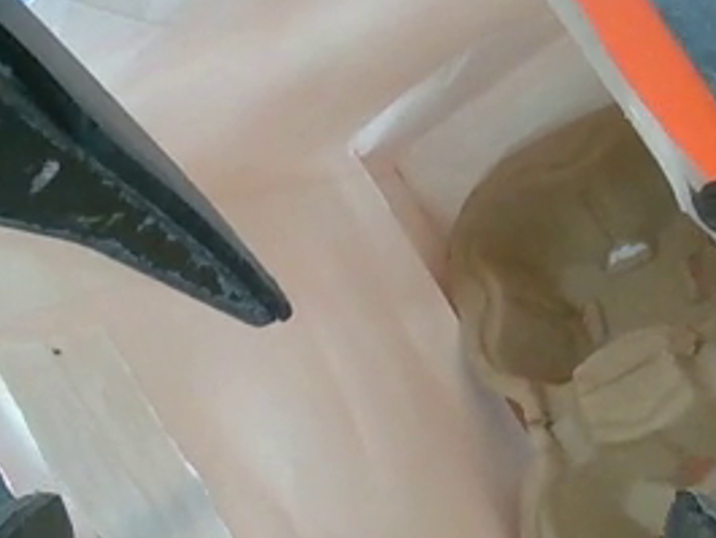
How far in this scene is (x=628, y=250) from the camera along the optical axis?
379 mm

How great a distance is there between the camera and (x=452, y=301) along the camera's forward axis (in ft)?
1.20

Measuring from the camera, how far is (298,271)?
32.3cm

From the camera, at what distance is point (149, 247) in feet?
0.33

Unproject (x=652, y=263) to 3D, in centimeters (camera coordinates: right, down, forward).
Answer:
(10.4, -0.1, 37.5)

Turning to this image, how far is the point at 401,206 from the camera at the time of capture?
1.217 feet

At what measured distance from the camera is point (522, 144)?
38.1cm

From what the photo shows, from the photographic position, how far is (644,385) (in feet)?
1.03

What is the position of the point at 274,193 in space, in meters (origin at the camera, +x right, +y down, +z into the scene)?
(-0.025, -0.022, 0.327)

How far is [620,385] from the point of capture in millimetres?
317

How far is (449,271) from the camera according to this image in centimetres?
37.1
